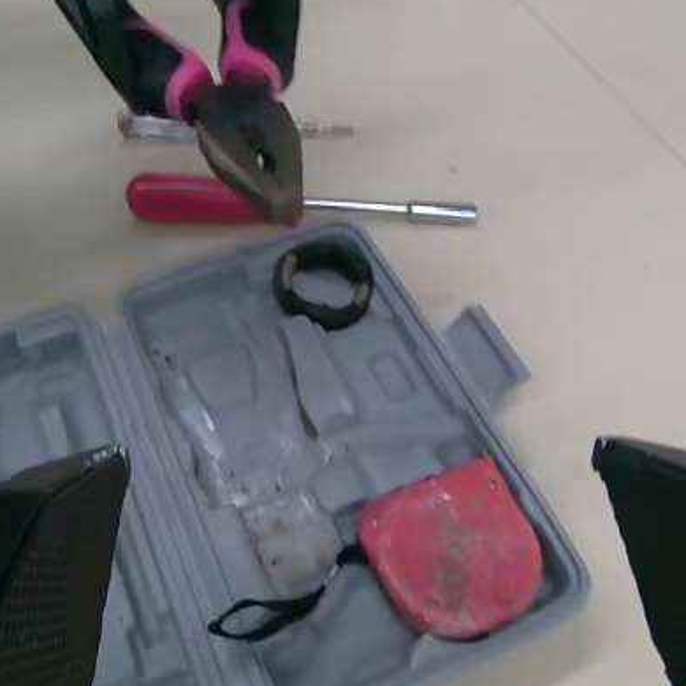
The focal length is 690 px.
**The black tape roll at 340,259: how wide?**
45 millimeters.

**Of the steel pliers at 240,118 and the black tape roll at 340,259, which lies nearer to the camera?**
The steel pliers.

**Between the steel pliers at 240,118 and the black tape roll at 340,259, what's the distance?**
129 millimeters.

